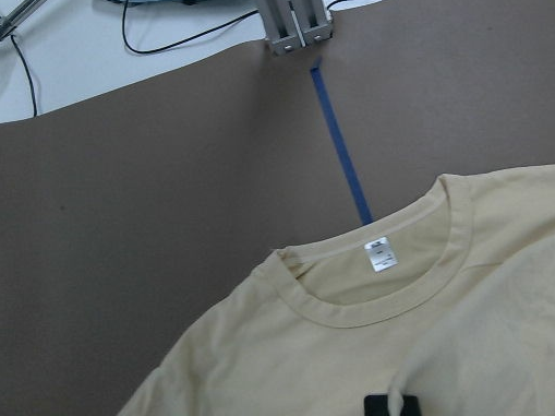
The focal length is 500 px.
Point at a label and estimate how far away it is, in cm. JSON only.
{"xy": [379, 251], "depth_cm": 43.7}
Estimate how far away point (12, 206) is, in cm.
50.0
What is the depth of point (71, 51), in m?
0.701
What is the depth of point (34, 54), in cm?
70.7
